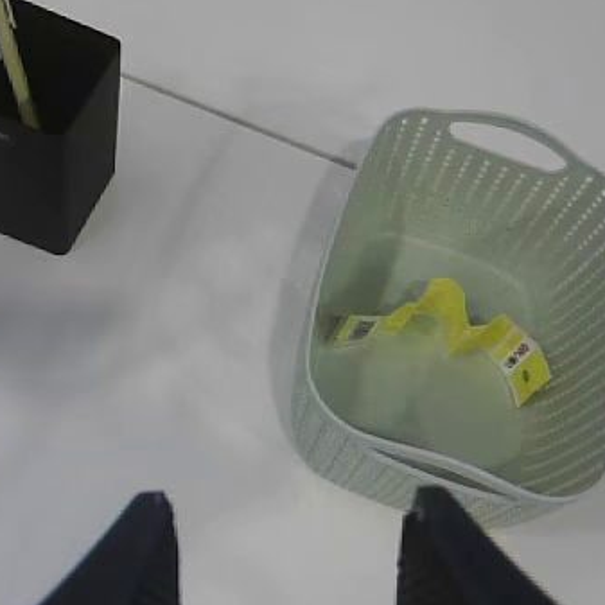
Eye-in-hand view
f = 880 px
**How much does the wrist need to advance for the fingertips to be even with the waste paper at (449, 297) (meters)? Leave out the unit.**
0.356

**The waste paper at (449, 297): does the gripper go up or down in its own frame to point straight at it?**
down

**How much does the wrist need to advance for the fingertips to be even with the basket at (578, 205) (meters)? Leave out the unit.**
0.376

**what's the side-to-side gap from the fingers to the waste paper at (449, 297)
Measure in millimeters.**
98 to the right

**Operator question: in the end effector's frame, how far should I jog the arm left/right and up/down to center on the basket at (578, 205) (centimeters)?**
17.1 to the right / 6.8 down

